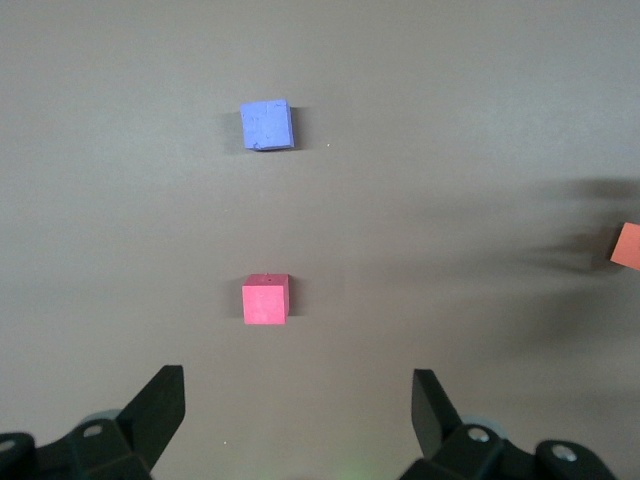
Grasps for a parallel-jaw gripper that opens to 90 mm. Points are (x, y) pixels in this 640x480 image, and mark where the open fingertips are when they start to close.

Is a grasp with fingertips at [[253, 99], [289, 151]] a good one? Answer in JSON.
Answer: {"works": true}

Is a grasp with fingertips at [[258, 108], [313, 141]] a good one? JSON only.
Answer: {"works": false, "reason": "finger_hits_object"}

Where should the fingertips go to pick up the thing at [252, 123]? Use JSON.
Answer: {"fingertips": [[240, 129], [298, 124]]}

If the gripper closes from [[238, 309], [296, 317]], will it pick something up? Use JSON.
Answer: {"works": true}

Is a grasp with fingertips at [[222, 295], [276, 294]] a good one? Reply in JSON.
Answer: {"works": false, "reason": "finger_hits_object"}

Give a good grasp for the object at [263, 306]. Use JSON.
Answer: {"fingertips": [[240, 297], [294, 297]]}

